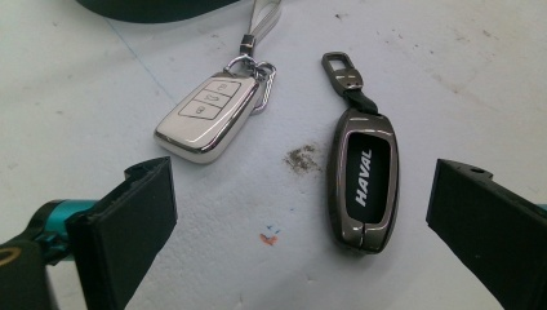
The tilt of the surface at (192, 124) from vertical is 81 deg.
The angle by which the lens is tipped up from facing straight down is 31 deg.
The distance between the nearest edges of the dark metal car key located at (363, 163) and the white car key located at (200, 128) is 0.036 m.
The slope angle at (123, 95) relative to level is 0 deg.
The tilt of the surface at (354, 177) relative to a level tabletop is 5 deg.
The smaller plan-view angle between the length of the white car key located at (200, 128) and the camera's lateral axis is 60 deg.
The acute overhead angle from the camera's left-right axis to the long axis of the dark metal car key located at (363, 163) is 85 deg.
